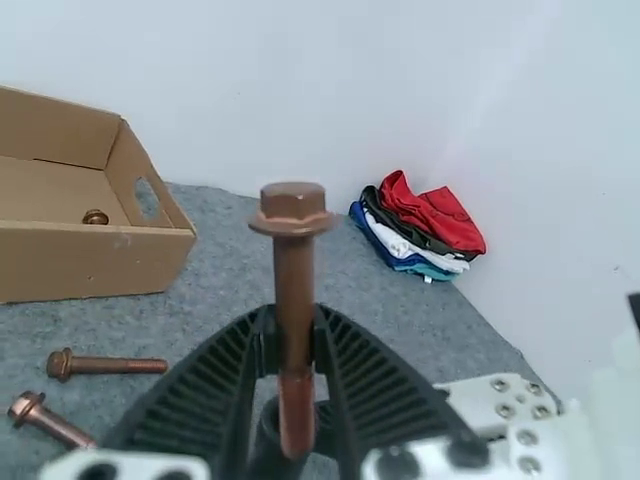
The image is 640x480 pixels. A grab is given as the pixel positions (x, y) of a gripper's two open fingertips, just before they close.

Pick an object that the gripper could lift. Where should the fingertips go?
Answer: [[109, 350], [110, 389]]

